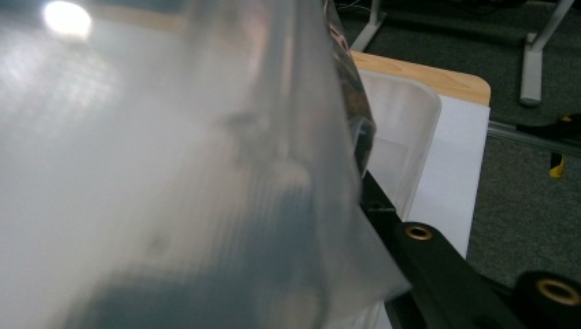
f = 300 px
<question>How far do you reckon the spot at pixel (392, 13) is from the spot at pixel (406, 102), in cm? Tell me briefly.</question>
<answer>It's about 174 cm.</answer>
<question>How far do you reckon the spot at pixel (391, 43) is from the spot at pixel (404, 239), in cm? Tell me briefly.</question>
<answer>It's about 166 cm.</answer>
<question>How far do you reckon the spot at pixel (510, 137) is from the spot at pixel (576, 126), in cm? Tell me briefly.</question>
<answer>It's about 20 cm.</answer>
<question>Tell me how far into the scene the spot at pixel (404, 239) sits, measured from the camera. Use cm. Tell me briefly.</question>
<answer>Roughly 7 cm.</answer>
